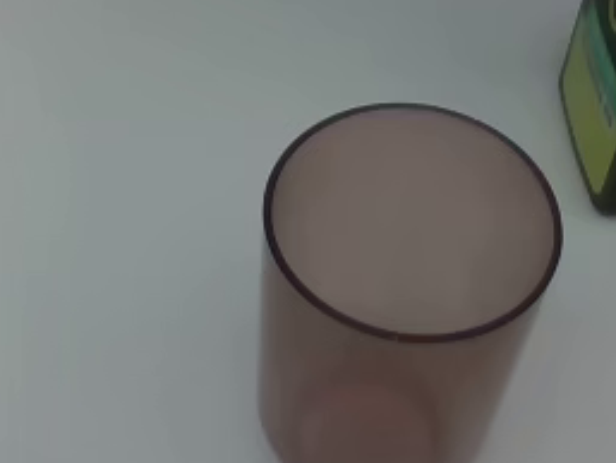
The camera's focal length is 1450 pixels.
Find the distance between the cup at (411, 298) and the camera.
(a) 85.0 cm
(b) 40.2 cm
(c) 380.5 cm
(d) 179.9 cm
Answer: b
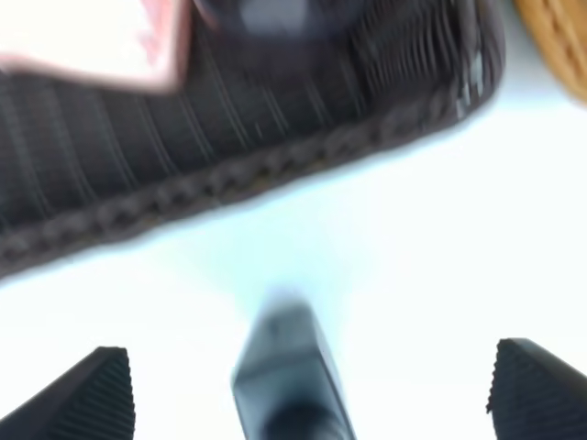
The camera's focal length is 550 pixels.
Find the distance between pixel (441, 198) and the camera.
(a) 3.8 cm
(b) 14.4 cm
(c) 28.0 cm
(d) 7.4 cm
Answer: c
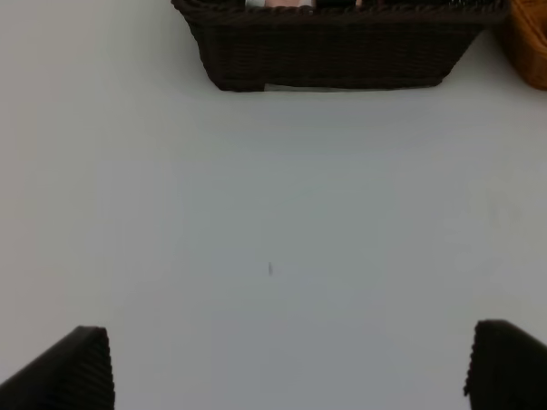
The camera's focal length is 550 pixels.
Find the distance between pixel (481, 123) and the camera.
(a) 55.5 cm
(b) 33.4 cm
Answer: a
